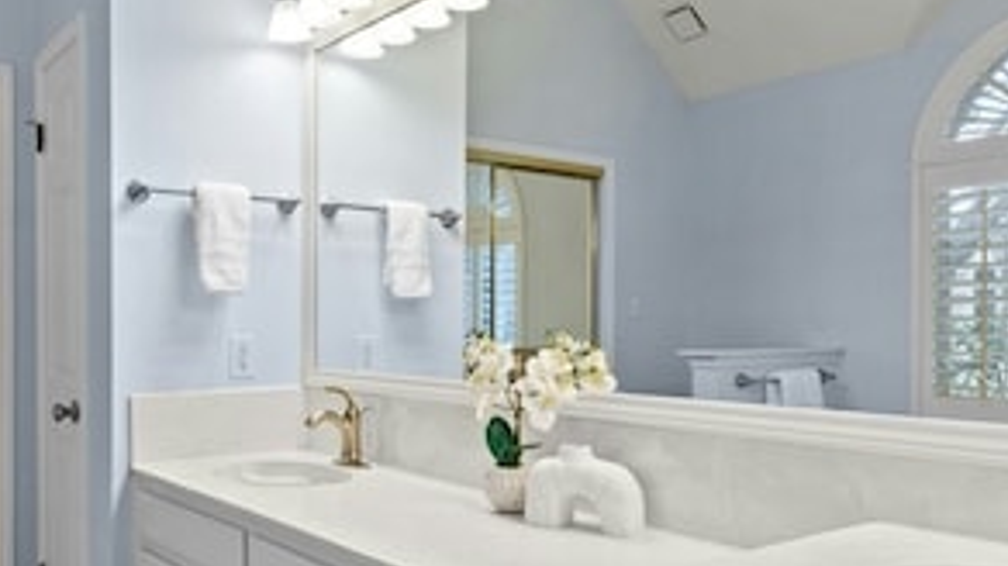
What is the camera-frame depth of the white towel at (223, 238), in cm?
266.8
